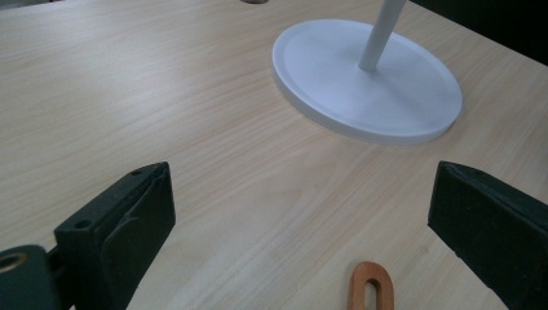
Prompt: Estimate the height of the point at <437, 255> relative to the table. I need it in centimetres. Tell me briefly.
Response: It's 0.0 centimeters up.

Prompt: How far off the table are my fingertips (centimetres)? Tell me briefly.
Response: The tips are 8.4 centimeters up.

